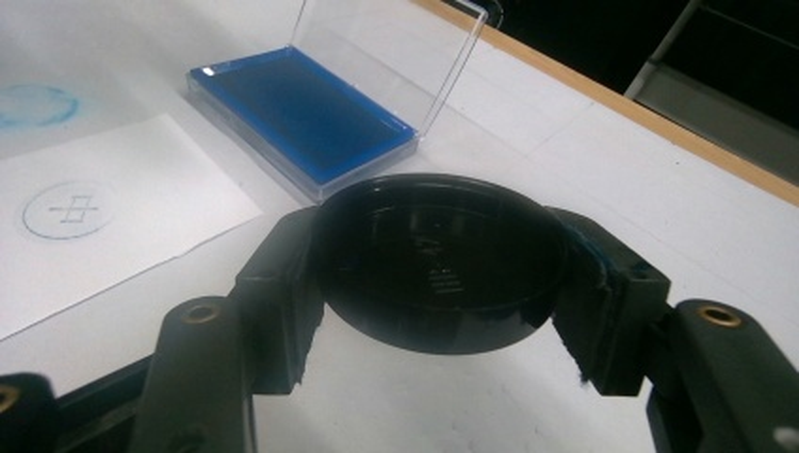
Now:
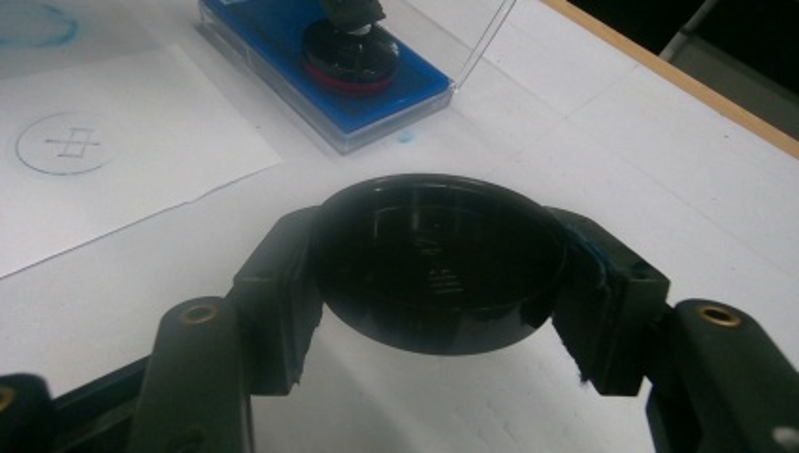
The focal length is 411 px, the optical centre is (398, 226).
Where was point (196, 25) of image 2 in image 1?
[185, 95]
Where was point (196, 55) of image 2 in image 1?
[184, 122]
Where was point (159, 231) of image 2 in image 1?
[151, 284]
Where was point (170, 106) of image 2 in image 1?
[161, 170]
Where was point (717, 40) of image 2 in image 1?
[682, 68]
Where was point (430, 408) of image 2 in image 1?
[400, 432]
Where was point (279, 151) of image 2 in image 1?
[260, 205]
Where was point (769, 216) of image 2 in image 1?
[719, 234]
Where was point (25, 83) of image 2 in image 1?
[31, 159]
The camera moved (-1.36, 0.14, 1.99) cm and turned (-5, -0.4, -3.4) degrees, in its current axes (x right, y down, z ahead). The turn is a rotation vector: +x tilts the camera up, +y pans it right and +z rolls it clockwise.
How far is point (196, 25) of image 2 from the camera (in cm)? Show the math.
In image 1: (185, 95)
Lens distortion: small
Without the rotation = (185, 95) rotated by (5, 0.4, 3.4) degrees = (191, 42)
Shift in y = 42 - 25 = 17 px
Pixels from centre = 42 - 226 = -184 px
Depth = (focal length · move down - pixels from centre · move ahead) / shift = (411 · 0.14 - (-184) · 1.99) / 17 = (57.54 - (-366.16)) / 17 = 423.7 / 17 = 24.9 cm
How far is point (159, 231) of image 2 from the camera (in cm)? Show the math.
In image 1: (151, 284)
Lens distortion: small
Without the rotation = (151, 284) rotated by (5, 0.4, 3.4) degrees = (155, 233)
Shift in x = 155 - 159 = -4 px, too small to triangulate
Estimated depth ≈ 16.1 cm
